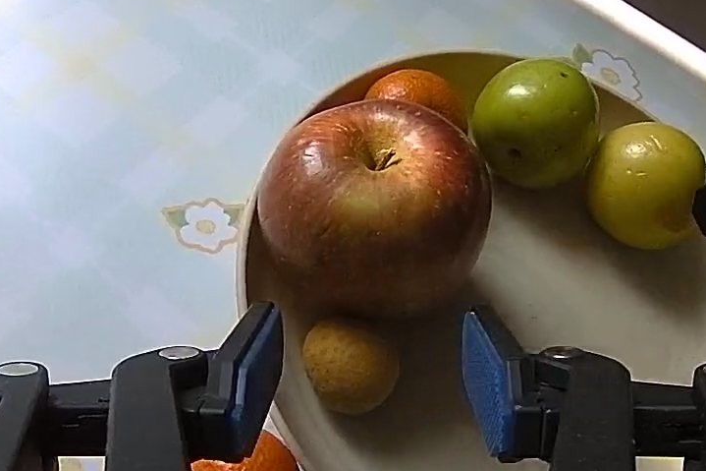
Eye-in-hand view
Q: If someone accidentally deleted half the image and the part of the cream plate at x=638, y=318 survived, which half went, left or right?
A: Left.
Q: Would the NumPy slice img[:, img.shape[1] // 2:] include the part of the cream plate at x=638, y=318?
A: Yes.
